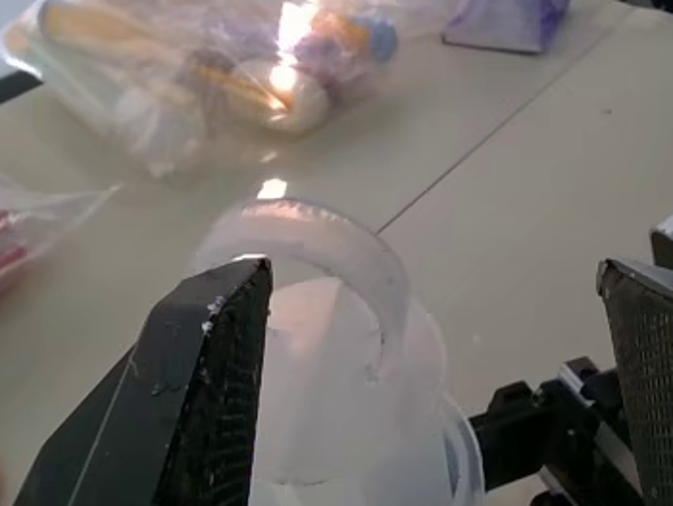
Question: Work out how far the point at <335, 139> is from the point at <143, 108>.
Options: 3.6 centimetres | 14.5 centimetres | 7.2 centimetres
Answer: 14.5 centimetres

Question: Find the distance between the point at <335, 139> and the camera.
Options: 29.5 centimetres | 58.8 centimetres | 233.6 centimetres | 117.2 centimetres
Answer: 58.8 centimetres

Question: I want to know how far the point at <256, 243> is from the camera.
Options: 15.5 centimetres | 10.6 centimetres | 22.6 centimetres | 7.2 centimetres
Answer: 10.6 centimetres

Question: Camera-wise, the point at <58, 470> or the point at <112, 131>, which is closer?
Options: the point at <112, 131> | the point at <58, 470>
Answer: the point at <58, 470>

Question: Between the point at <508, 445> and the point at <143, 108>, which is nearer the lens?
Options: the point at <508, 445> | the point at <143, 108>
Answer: the point at <508, 445>

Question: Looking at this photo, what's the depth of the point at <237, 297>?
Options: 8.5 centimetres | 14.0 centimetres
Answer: 8.5 centimetres

